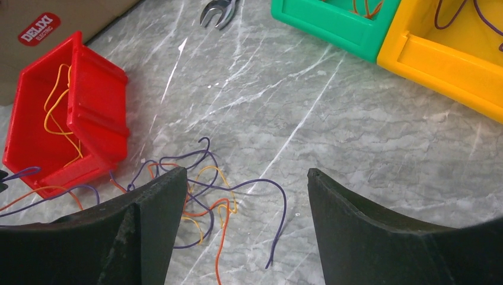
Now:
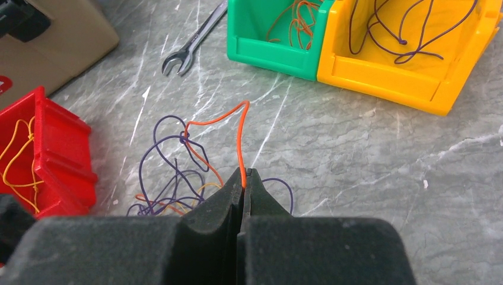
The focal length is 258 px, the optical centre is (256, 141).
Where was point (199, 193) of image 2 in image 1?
[219, 171]
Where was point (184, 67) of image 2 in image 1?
[224, 20]
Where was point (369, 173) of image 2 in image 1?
[416, 196]
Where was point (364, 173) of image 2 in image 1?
[409, 194]
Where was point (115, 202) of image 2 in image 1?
[142, 161]
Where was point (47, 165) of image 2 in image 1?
[78, 120]
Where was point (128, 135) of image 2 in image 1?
[160, 91]
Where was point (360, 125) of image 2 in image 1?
[421, 131]
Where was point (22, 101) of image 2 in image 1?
[63, 46]
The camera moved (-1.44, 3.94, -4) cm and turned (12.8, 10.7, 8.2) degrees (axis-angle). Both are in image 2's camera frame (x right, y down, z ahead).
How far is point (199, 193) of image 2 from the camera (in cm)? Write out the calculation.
Same point in image 1: (219, 171)
Lens distortion: small
With the camera's turn undone = (219, 171) rotated by (-12.8, -10.7, -8.2) degrees = (174, 244)
Parallax in y = 244 - 193 = 51 px
Pixels from centre = 244 - 141 = 103 px
Depth = (focal length * move down - pixels from centre * move ahead) / parallax = (258 * 3.94 - 103 * (-4)) / 51 = (1016.52 - (-412)) / 51 = 1428.52 / 51 = 28.0 cm
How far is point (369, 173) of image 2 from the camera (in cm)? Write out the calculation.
Same point in image 1: (416, 196)
Lens distortion: small
With the camera's turn undone = (416, 196) rotated by (-12.8, -10.7, -8.2) degrees = (373, 232)
Parallax in y = 232 - 173 = 59 px
Pixels from centre = 232 - 141 = 91 px
Depth = (focal length * move down - pixels from centre * move ahead) / parallax = (258 * 3.94 - 91 * (-4)) / 59 = (1016.52 - (-364)) / 59 = 1380.52 / 59 = 23.4 cm
